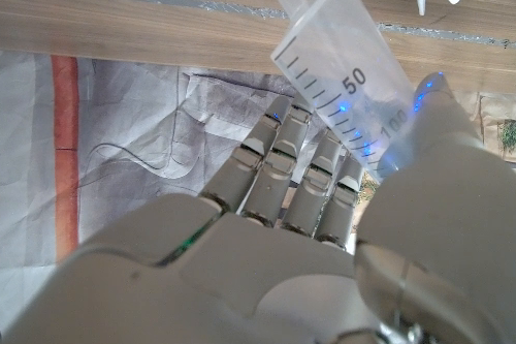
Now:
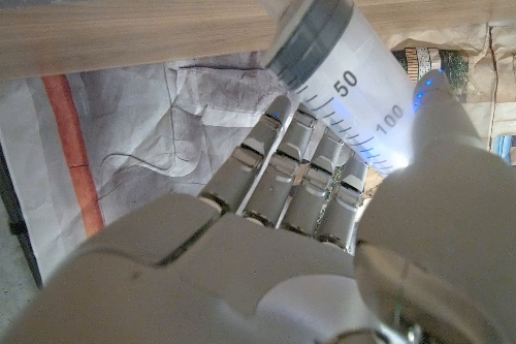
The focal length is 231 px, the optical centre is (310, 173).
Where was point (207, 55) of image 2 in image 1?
[223, 68]
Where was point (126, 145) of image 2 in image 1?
[122, 137]
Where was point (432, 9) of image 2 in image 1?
[434, 71]
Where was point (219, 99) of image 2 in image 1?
[226, 111]
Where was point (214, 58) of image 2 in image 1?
[228, 72]
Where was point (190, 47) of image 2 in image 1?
[209, 58]
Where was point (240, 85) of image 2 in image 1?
[249, 102]
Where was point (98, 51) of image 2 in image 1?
[119, 43]
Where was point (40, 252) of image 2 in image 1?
out of view
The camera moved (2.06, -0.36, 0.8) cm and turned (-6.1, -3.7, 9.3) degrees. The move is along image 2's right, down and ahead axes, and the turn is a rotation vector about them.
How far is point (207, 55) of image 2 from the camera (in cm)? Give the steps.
Match in image 1: (223, 68)
Lens distortion: small, but non-square pixels can throw off triangulation
Estimated depth: about 47.2 cm
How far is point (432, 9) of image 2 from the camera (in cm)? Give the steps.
Match in image 1: (434, 71)
Lens distortion: small, but non-square pixels can throw off triangulation
Estimated depth: about 42.6 cm
